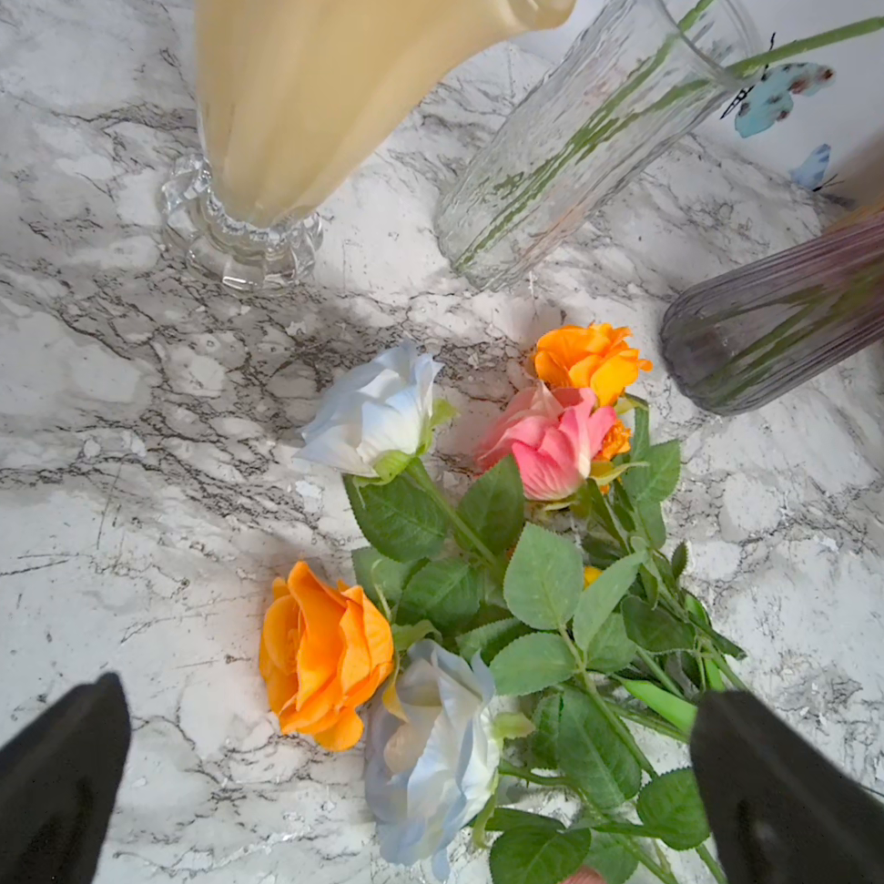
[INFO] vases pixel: (x=585, y=125)
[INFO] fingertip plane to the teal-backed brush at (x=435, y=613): Not in the image
